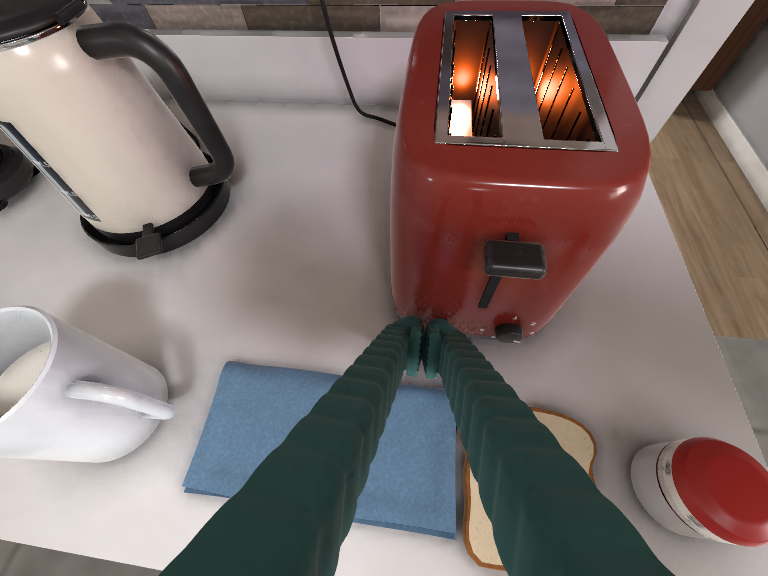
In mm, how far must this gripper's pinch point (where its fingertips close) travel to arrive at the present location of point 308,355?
118

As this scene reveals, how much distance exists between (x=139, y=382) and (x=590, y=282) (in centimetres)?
44.9

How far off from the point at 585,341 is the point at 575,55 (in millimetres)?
246

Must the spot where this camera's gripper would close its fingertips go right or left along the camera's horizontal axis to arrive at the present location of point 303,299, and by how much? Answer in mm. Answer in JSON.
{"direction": "left", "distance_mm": 124}

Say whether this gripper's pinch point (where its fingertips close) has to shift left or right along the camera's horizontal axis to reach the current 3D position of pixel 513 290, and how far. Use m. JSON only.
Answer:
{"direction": "right", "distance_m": 0.062}

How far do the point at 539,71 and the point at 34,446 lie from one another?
1.626 ft

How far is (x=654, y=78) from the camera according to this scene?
0.47m

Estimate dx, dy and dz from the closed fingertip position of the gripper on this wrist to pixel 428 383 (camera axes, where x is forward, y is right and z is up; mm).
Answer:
(17, 7, -39)

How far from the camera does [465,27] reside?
0.29m

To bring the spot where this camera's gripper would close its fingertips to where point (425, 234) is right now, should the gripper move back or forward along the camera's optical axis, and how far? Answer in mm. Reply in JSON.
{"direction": "back", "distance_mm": 81}

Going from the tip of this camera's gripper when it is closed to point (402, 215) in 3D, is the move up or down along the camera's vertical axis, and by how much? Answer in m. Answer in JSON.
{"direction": "up", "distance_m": 0.099}

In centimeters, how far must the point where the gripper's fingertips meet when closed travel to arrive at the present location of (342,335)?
9.0

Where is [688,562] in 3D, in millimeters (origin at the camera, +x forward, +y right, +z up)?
(240, 221, -199)

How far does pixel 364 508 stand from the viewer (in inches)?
10.06

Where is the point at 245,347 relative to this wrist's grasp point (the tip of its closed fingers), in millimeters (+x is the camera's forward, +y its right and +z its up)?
(43, -178, -10)

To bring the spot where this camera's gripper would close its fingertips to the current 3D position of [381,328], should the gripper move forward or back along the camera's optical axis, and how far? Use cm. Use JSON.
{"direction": "forward", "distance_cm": 4.8}

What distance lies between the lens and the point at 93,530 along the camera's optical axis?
26.4cm

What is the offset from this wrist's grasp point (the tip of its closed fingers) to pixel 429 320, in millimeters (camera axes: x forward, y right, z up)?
(11, 7, 21)

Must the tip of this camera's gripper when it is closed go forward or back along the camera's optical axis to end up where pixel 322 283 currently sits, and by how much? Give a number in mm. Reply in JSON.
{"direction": "forward", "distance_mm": 79}

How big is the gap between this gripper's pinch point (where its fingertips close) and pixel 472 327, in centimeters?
5.0
